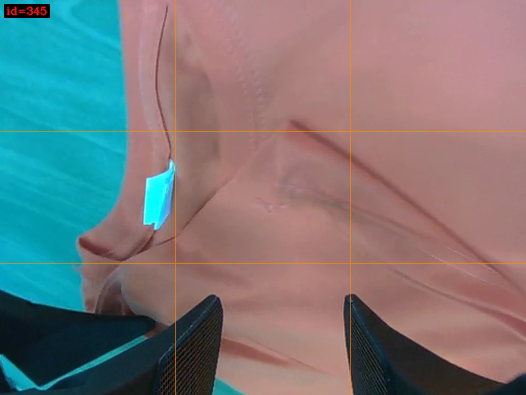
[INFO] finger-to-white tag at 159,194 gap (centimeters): 10
